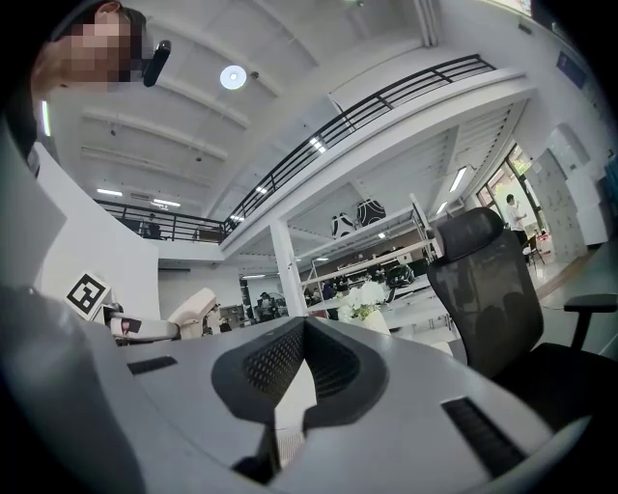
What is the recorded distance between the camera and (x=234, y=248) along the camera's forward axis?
355.9 cm

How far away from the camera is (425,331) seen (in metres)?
1.764

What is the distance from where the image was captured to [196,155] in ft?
13.420

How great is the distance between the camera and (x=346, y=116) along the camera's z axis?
210.4 centimetres

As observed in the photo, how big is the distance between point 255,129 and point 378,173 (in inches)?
163.18

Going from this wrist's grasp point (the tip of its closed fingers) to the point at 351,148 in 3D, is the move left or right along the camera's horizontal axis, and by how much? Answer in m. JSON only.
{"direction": "right", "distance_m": 0.612}

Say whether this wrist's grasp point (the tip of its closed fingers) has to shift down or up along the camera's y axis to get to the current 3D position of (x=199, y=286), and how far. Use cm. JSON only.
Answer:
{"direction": "down", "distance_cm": 128.9}

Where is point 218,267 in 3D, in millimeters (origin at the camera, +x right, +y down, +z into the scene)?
(-3225, 798, 4768)

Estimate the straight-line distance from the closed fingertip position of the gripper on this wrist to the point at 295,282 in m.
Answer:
2.320

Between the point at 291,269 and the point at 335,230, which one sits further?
the point at 291,269

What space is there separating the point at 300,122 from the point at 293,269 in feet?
15.657

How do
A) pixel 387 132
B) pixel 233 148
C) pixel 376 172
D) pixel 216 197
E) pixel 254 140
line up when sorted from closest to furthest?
pixel 387 132 < pixel 376 172 < pixel 254 140 < pixel 233 148 < pixel 216 197

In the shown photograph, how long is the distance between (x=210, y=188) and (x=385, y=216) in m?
7.283

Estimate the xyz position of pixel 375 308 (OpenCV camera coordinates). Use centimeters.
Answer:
(17.0, 15.8, 33.3)

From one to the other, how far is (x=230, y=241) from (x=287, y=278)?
2240mm

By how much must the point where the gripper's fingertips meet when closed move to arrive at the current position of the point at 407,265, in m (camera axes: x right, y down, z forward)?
(1.292, 0.208, 1.563)

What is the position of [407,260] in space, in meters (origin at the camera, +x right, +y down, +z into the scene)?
(3.912, 0.604, 5.095)

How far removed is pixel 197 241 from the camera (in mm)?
3795

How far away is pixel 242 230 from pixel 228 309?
119.17 inches

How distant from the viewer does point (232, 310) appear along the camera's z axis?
4449 mm

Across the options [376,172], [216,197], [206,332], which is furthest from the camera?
[216,197]

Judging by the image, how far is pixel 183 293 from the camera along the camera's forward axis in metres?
3.662

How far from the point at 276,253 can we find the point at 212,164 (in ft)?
16.755

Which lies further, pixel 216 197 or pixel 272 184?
pixel 216 197

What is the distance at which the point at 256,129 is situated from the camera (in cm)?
379.4

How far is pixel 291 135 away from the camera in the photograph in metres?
4.390

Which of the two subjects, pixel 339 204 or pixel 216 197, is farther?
pixel 216 197
